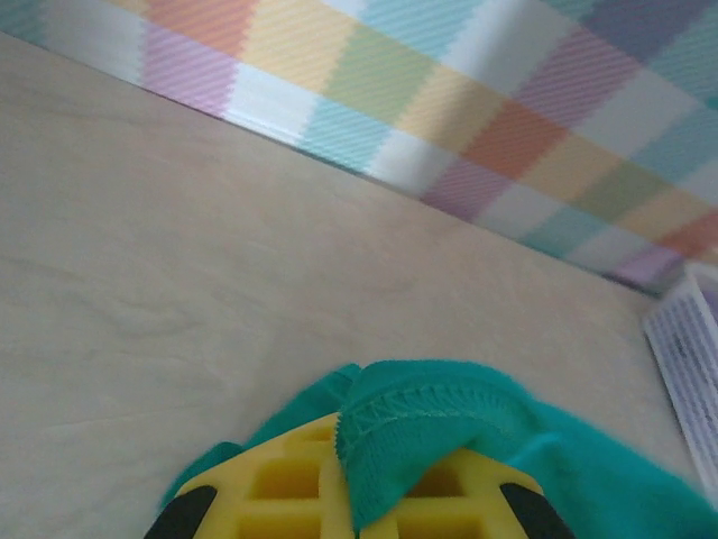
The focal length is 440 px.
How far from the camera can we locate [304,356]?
39.7 cm

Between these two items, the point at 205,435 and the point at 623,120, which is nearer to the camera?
the point at 205,435

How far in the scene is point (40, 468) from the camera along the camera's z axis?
0.279 m

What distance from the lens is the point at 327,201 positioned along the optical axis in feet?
1.636

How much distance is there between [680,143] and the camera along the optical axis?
48.9 centimetres

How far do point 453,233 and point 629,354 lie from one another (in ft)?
1.029

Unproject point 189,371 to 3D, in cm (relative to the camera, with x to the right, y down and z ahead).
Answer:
(-12.9, 7.9, 34.7)

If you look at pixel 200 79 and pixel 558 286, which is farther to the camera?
pixel 558 286

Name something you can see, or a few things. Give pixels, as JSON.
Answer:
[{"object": "stitched hem", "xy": [415, 410]}]

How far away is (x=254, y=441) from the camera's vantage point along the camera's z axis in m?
0.340

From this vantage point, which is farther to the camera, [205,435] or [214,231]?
[214,231]

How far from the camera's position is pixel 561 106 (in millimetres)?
456

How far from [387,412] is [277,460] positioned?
0.76 inches

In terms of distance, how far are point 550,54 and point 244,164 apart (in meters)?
0.321

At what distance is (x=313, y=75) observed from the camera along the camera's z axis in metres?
0.441

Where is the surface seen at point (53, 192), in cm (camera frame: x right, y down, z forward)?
(-25.1, -6.6, 36.6)

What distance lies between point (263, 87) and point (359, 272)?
217 millimetres

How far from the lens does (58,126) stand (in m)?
0.396
